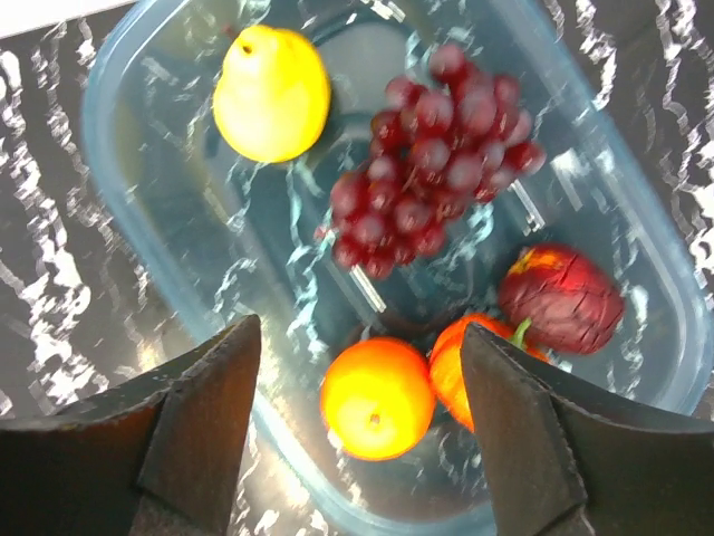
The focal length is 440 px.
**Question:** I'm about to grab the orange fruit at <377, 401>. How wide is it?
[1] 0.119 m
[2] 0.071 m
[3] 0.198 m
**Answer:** 2

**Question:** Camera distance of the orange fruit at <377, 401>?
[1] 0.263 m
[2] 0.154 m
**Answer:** 1

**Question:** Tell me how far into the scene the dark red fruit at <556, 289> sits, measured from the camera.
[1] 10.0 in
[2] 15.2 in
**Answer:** 1

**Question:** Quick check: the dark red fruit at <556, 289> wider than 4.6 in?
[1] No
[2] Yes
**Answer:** 1

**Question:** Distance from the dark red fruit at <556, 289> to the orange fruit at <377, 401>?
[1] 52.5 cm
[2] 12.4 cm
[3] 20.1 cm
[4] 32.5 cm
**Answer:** 2

